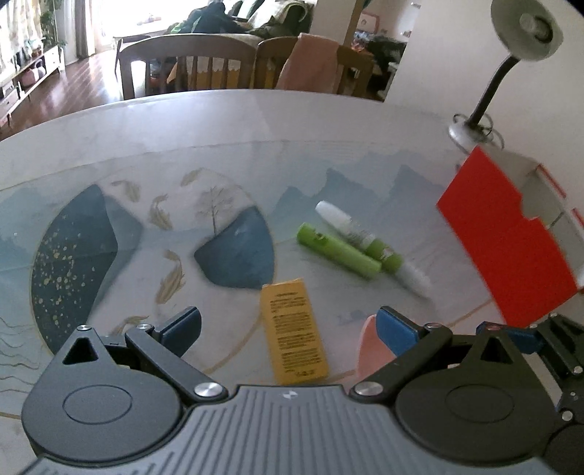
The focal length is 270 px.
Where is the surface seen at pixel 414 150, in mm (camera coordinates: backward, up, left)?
(-407, 156, -210)

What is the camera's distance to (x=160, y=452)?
0.119 feet

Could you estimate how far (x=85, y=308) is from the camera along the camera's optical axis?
16.7cm

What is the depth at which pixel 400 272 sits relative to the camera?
231 millimetres

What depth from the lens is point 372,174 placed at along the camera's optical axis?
0.334 m

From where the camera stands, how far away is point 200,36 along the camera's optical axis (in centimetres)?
61.0

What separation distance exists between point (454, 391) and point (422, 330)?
0.151 feet

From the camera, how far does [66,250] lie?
0.625 ft

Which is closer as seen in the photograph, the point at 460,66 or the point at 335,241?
the point at 335,241

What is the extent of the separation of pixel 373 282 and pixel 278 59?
847 mm

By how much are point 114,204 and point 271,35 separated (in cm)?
162.7

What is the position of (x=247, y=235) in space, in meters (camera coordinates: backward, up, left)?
(-0.239, 0.007, 0.037)

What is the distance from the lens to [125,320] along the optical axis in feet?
0.562

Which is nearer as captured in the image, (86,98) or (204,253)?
(204,253)

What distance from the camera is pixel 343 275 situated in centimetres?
23.2

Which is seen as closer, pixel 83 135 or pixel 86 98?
pixel 83 135

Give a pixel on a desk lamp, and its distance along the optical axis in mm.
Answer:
(475, 124), 496 mm

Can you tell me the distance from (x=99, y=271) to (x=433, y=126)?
646mm

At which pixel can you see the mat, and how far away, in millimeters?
(80, 249), 195 millimeters

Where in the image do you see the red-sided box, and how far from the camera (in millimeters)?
(507,241), 224 millimeters

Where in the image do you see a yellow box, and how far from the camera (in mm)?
[296,329], 165 mm
